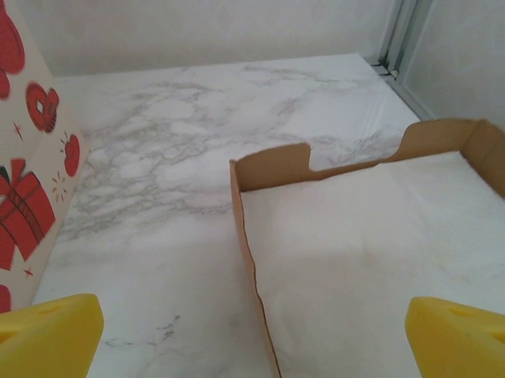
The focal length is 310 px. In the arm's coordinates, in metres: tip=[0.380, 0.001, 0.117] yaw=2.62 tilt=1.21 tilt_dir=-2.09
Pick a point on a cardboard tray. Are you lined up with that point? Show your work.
Cardboard tray: at (279, 165)
Going straight down, the gripper lands: below the image
Gap right in the image ≈ 0.018 m
Gap up in the image ≈ 0.135 m
Image right, in the arm's axes = (cos(yaw), sin(yaw)) = (cos(2.62), sin(2.62)) = (-0.867, 0.498)
Image up, in the arm's axes = (-sin(yaw), cos(yaw)) = (-0.498, -0.867)
Move = gap right * image right + gap up * image up = 0.018 * (-0.867, 0.498) + 0.135 * (-0.498, -0.867) = (-0.083, -0.108) m
Target = tip + move = (0.380, 0.001) + (-0.083, -0.108) = (0.297, -0.107) m
Length of the move = sqrt((-0.083)^2 + (-0.108)^2) = 0.136 m
Lined up (within 0.02 m)? 0.136 >= 0.02, so no
